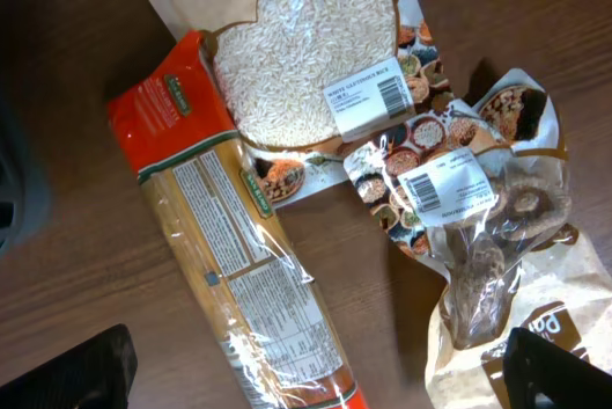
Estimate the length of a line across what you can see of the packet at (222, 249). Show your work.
Actual size ≈ 7.2 cm
Edge pixels: (181, 268), (279, 224)
Apparent size = sqrt((279 - 181)^2 + (268 - 224)^2) = 107 px
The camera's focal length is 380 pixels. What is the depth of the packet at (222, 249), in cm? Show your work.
Depth = focal length * actual size / apparent size = 380 * 7.2 / 107 = 25.6 cm
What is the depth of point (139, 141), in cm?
22.6
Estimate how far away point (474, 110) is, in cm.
24.9
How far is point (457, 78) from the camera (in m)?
0.261
